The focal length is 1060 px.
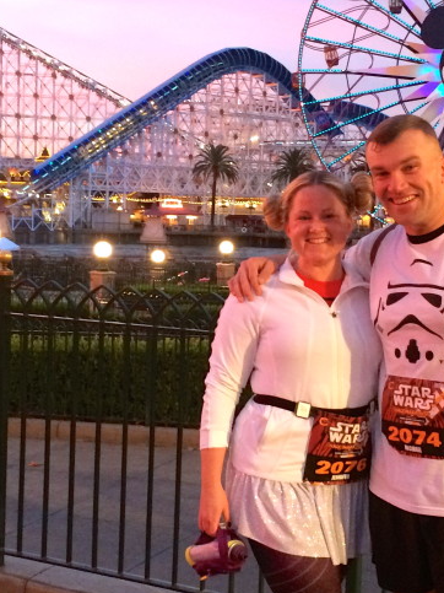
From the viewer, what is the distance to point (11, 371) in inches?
351

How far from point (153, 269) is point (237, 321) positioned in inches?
768

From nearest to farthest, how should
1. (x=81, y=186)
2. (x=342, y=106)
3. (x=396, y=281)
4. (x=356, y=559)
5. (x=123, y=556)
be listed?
1. (x=396, y=281)
2. (x=356, y=559)
3. (x=123, y=556)
4. (x=342, y=106)
5. (x=81, y=186)

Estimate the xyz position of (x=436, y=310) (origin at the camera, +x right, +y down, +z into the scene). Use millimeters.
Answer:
(532, 33, 2634)

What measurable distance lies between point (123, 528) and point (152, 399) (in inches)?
22.8

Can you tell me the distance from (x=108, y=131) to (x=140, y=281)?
104ft

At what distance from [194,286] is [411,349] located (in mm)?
16739

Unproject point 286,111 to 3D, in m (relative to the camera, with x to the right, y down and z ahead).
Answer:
(3.61, -10.37, 59.20)

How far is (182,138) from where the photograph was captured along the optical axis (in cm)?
5716

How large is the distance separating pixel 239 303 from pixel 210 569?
74 centimetres

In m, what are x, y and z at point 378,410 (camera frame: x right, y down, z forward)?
(0.43, 0.31, 2.93)

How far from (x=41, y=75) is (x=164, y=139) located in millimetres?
11071

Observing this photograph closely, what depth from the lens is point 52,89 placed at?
63.4 metres

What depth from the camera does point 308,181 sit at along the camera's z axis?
296 cm

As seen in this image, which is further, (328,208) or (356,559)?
(356,559)

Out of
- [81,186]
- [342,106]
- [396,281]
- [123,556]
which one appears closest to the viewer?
[396,281]

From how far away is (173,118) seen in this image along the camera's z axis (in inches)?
2278

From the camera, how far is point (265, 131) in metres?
59.8

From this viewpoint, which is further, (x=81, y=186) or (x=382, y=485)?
(x=81, y=186)

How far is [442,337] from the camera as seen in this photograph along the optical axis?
2637 mm

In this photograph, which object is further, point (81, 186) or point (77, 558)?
point (81, 186)

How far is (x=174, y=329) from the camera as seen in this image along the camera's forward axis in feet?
14.6

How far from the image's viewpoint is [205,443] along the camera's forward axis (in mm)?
2937
